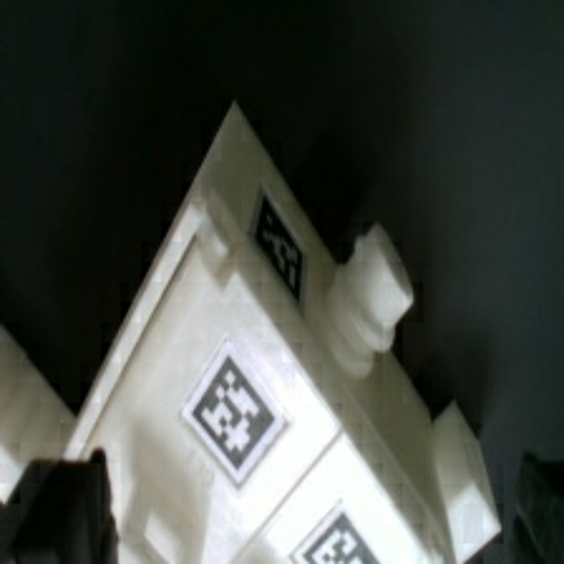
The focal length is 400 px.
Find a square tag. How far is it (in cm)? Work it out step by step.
Location: (232, 416)
Opposite edges: (202, 437), (263, 389)
Span in pixels = sqrt((263 - 202)^2 + (437 - 389)^2) = 78 px
True span: about 2.5 cm
Distance = focal length * true span / span in pixels = 400 * 2.5 / 78 = 12.8 cm
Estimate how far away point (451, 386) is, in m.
0.188
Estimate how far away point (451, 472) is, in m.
0.174
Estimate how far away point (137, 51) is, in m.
0.158
